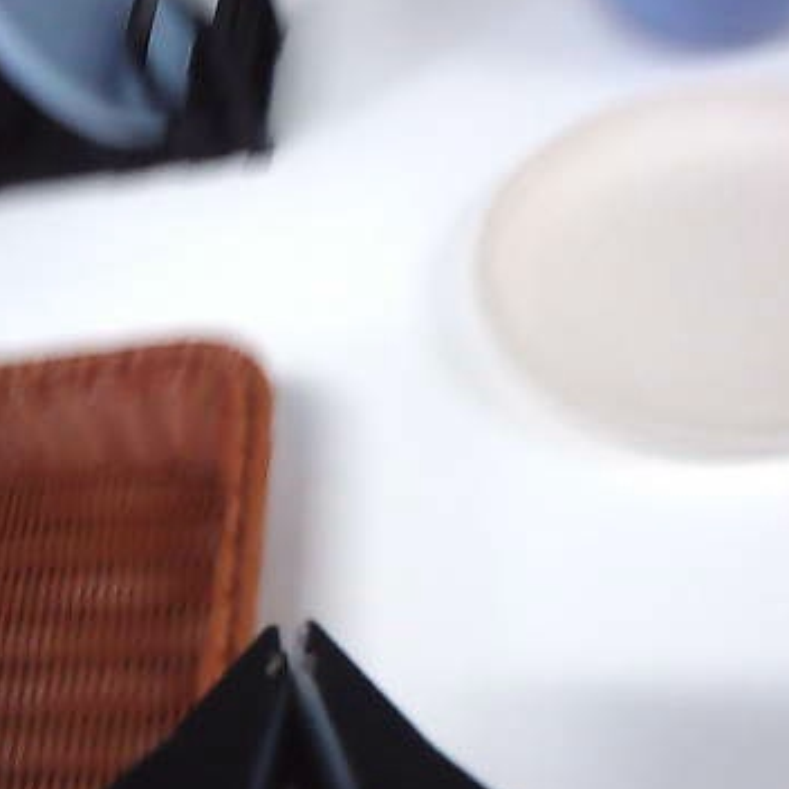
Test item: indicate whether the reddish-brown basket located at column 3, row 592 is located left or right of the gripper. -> left
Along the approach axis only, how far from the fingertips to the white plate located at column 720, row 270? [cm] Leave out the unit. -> 31
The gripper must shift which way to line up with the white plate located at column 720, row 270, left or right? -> right
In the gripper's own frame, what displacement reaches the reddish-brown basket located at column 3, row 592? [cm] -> 12 left, 14 down, 26 forward
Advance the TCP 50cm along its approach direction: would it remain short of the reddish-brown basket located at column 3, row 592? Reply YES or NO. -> NO
